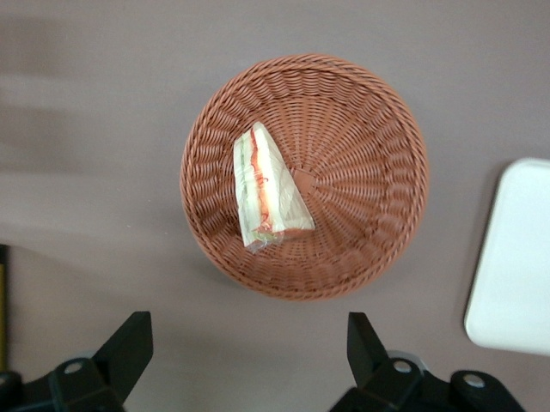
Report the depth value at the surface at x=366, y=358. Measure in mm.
115 mm
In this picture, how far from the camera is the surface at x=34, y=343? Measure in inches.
19.6 in
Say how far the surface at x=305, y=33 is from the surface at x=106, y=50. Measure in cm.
25.5 cm
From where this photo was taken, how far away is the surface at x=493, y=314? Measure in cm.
47.5 cm
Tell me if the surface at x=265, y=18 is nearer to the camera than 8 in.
No
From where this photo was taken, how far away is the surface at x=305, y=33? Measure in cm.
41.6 cm
